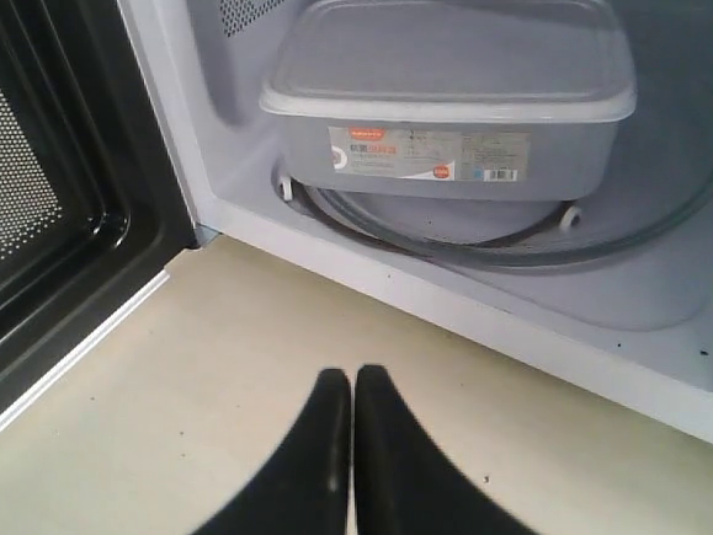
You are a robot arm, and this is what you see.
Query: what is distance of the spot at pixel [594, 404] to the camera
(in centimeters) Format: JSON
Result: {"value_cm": 31.0}
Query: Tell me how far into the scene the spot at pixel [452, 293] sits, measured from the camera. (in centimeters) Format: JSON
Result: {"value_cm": 30.0}
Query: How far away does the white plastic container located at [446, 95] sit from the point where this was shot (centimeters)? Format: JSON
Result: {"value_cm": 29.1}
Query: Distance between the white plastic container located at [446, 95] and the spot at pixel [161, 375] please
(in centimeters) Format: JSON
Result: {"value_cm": 20.9}
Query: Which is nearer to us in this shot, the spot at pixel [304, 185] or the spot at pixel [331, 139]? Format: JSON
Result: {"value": "spot at pixel [331, 139]"}
